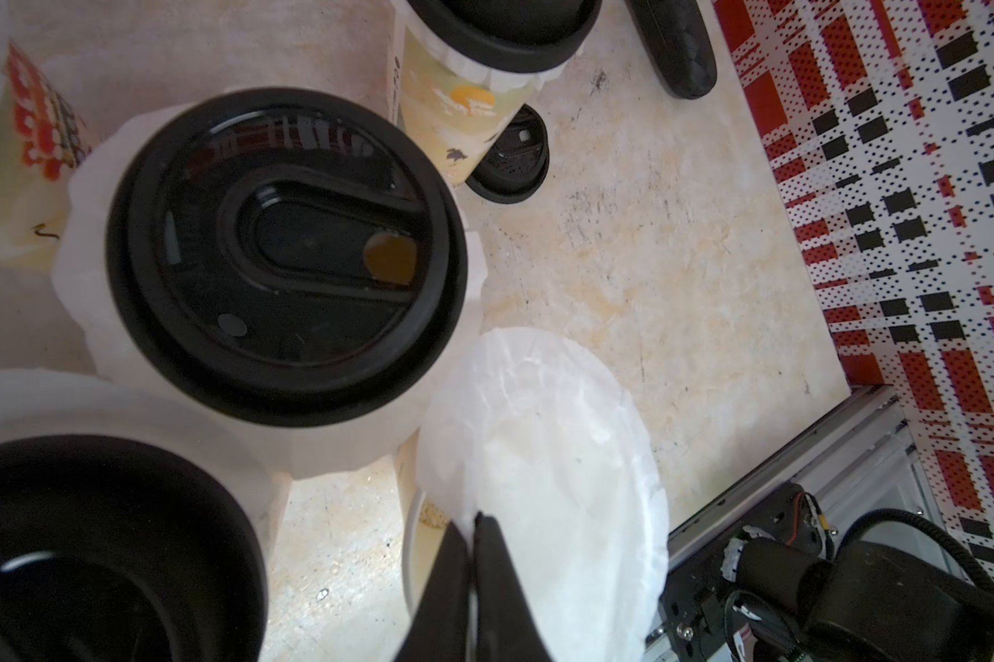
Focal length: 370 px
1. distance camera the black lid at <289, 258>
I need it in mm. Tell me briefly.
Looks like 90 millimetres.
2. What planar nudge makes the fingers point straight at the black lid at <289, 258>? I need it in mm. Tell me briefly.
Move 44 millimetres to the left and 61 millimetres up.
